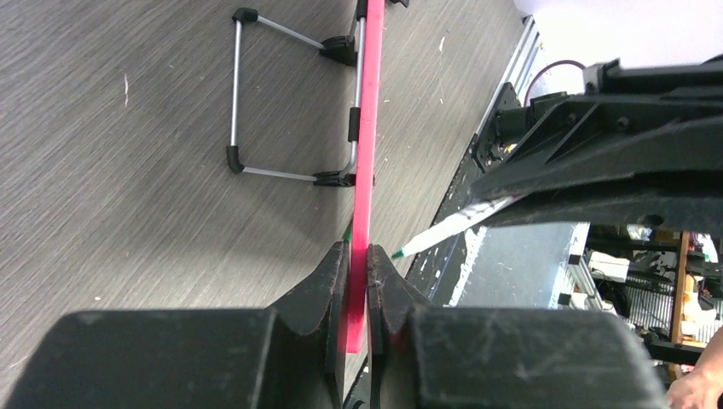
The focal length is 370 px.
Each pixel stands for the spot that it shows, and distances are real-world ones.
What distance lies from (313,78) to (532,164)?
0.28 metres

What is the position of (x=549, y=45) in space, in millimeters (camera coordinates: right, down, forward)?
(427, -366, 827)

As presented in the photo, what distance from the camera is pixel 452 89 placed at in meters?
0.59

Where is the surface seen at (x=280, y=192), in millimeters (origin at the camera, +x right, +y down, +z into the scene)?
(-82, -14, 376)

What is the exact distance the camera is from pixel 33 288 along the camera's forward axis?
24.8cm

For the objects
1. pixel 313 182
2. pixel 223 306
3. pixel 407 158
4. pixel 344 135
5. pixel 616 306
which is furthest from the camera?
pixel 616 306

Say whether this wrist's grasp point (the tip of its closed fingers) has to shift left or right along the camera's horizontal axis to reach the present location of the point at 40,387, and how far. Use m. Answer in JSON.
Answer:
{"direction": "left", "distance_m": 0.024}

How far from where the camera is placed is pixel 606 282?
3.42 meters

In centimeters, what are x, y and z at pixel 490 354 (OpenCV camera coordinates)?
(1.1, 1.3, 3.2)

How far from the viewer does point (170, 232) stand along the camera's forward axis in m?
0.30

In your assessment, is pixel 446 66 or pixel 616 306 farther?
pixel 616 306

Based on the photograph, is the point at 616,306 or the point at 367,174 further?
the point at 616,306

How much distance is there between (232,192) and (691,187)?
32.2cm

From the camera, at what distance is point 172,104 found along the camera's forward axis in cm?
30.7

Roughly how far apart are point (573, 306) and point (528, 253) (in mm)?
257

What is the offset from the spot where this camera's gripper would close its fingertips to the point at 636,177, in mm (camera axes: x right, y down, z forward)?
(139, -32, 32)

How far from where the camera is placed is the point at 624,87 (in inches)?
7.75

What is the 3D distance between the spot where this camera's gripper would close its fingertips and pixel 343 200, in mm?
285

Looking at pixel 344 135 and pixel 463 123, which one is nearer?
pixel 344 135

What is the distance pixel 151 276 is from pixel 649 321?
3.75 m

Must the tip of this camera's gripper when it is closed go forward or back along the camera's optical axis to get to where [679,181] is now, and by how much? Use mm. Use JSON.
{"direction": "forward", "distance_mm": 19}

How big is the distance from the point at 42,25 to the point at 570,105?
0.35 meters

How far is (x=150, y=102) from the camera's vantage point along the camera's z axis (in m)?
0.30

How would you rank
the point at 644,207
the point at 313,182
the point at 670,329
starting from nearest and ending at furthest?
1. the point at 644,207
2. the point at 313,182
3. the point at 670,329

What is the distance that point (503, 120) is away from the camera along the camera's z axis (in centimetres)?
65.1

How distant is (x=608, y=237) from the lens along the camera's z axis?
3026 mm

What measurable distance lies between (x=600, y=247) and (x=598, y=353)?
3753 millimetres
